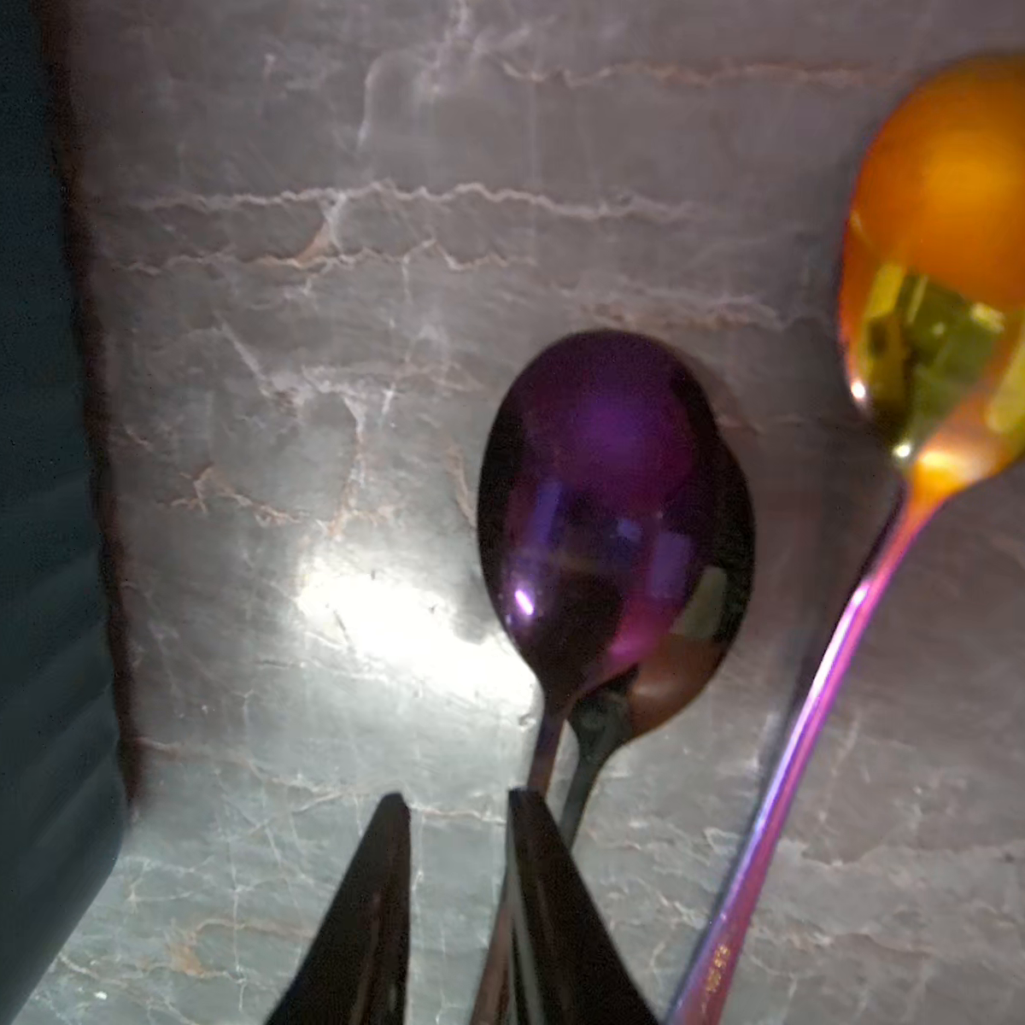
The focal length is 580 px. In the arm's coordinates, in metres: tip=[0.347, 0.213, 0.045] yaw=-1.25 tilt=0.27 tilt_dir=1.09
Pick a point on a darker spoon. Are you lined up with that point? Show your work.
Darker spoon: at (692, 673)
Spot straight below the gripper: (487, 710)
Error right in the picture ≈ 0.038 m
Error up in the picture ≈ 0.020 m
Picture right, in the arm's axes = (cos(yaw), sin(yaw)) = (cos(-1.25), sin(-1.25)) = (0.315, -0.949)
Picture up, in the arm's axes = (-sin(yaw), cos(yaw)) = (0.949, 0.315)
Move = error right × picture right + error up × picture up = 0.038 × (0.315, -0.949) + 0.020 × (0.949, 0.315) = (0.031, -0.030) m
New position = tip + move = (0.347, 0.213) + (0.031, -0.030) = (0.378, 0.183) m
Length of the move = √(0.031² + (-0.030)²) = 0.043 m
Lined up (within 0.02 m)? 0.043 ≥ 0.02, so no
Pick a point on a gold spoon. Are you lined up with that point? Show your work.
Gold spoon: at (985, 248)
Spot straight below the gripper: (487, 710)
Error right in the picture ≈ 0.068 m
Error up in the picture ≈ 0.084 m
Picture right, in the arm's axes = (cos(yaw), sin(yaw)) = (cos(-1.25), sin(-1.25)) = (0.315, -0.949)
Picture up, in the arm's axes = (-sin(yaw), cos(yaw)) = (0.949, 0.315)
Move = error right × picture right + error up × picture up = 0.068 × (0.315, -0.949) + 0.084 × (0.949, 0.315) = (0.101, -0.038) m
New position = tip + move = (0.347, 0.213) + (0.101, -0.038) = (0.448, 0.175) m
Length of the move = √(0.101² + (-0.038)²) = 0.108 m
Lined up (within 0.02 m)? 0.108 ≥ 0.02, so no
